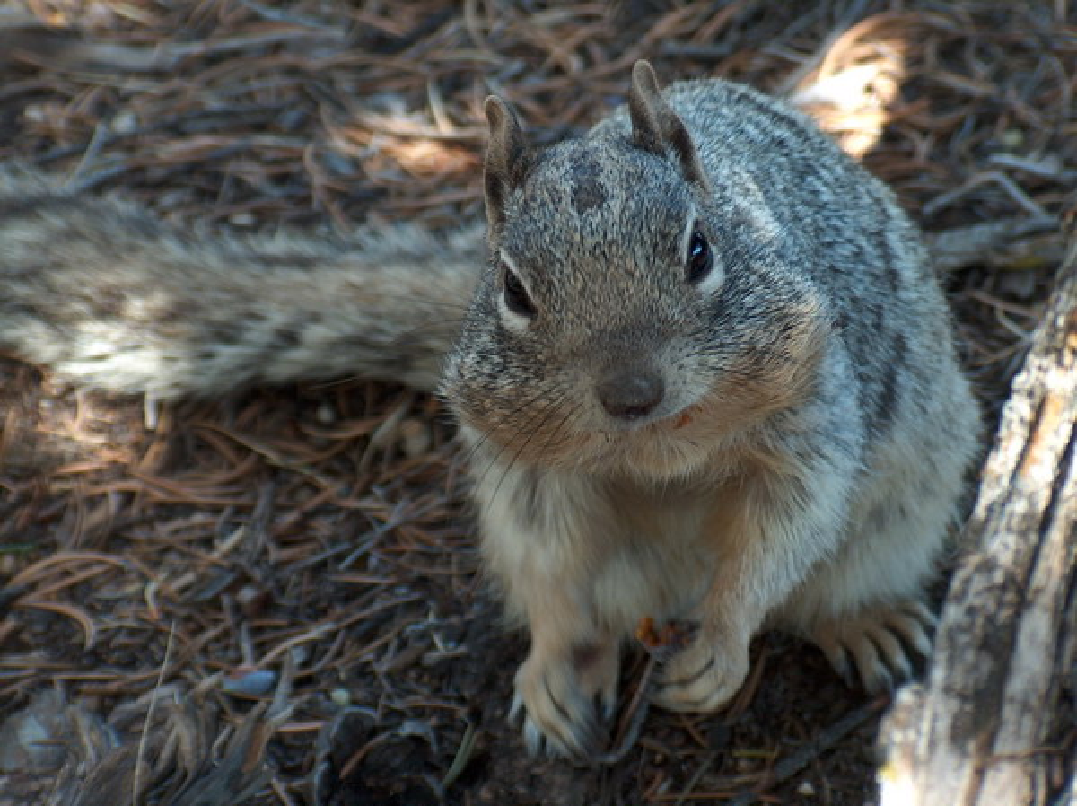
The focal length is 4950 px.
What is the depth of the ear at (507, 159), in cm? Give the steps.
Endpoints: (495, 96), (494, 241)
True size ≈ 3.0 cm
Size in the image = √((495 - 494)² + (241 - 96)²) = 145 px
Distance = focal length · true size / size in the image = 4950 · 3.0 / 145 = 102.4 cm
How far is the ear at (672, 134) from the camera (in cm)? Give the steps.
Endpoints: (634, 63), (705, 191)
True size ≈ 3.1 cm
Size in the image = √((705 - 634)² + (191 - 63)²) = 146 px
Distance = focal length · true size / size in the image = 4950 · 3.1 / 146 = 105.1 cm
